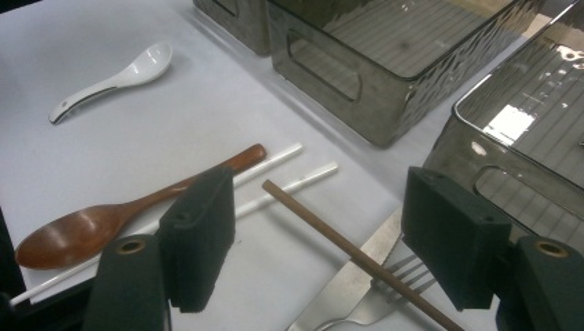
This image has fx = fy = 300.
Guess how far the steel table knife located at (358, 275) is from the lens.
0.183 m
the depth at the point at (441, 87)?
0.242 m
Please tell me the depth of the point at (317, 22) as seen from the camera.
0.320 m
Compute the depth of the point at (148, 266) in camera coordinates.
0.059 m
